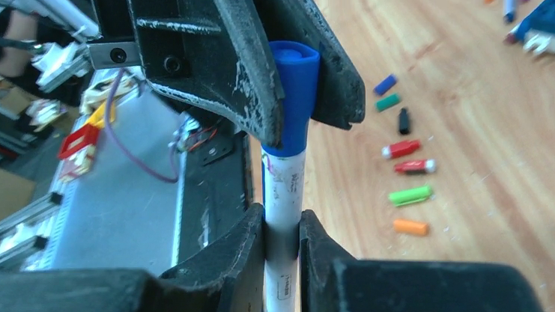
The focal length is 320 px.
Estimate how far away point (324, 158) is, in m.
0.418
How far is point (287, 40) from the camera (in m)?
0.087
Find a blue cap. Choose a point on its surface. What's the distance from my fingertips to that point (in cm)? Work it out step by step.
Where the fingertips would meet: pixel (282, 214), depth ≈ 14.9 cm
Blue cap: pixel (297, 57), depth ≈ 8.1 cm
Forward = object depth - fingertip depth = 8.1 - 14.9 = -6.8 cm
Right of the fingertips ≈ 0.6 cm
Down from the fingertips ≈ -4.8 cm
Straight-line distance = sqrt(forward^2 + right^2 + down^2) = sqrt((-6.8)^2 + 0.6^2 + (-4.8)^2) = 8.3 cm
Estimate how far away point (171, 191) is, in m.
0.546
